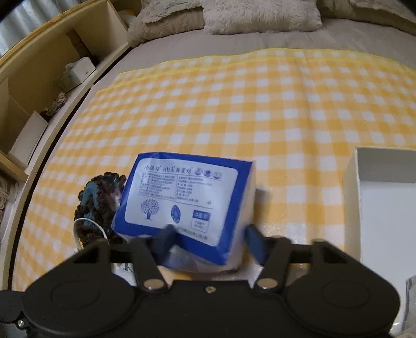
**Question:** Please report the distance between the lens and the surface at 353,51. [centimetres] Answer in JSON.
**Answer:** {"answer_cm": 25.2}

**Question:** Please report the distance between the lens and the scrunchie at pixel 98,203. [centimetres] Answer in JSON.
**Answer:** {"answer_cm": 17.1}

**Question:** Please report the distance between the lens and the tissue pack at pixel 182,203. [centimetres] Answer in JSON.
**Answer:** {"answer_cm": 14.3}

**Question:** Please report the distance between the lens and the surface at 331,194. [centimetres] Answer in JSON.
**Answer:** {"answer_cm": 16.2}

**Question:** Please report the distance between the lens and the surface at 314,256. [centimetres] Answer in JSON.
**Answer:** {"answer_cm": 6.9}

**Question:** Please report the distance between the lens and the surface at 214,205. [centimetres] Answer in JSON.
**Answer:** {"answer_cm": 13.9}

